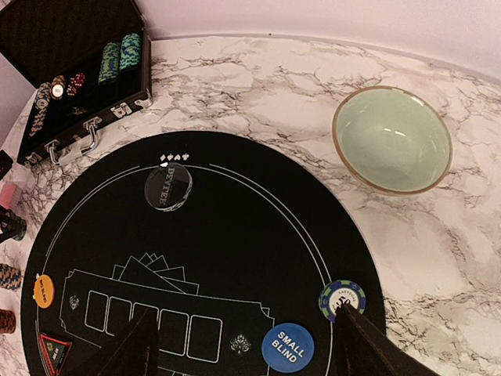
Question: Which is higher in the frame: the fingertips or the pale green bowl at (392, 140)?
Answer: The pale green bowl at (392, 140)

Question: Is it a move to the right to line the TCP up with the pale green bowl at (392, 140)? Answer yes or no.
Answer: Yes

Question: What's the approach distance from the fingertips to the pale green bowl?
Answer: 0.186m

